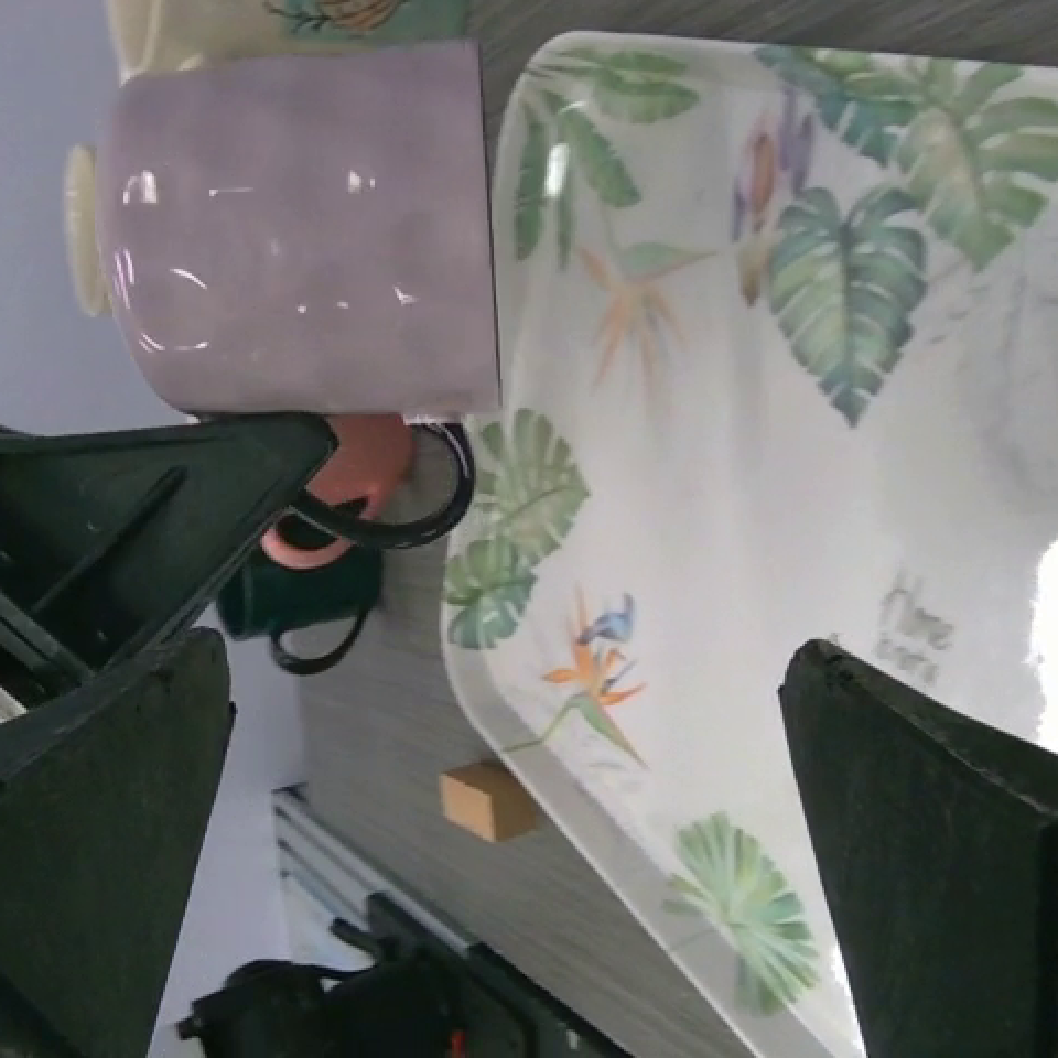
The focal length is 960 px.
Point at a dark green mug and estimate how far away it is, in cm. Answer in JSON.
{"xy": [278, 600], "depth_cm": 54.6}
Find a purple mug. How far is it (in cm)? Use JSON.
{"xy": [292, 197], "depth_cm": 20.2}
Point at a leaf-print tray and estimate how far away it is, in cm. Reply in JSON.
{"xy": [986, 340], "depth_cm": 24.0}
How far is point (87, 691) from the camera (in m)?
0.114
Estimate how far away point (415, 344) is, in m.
0.212
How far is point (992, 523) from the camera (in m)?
0.244
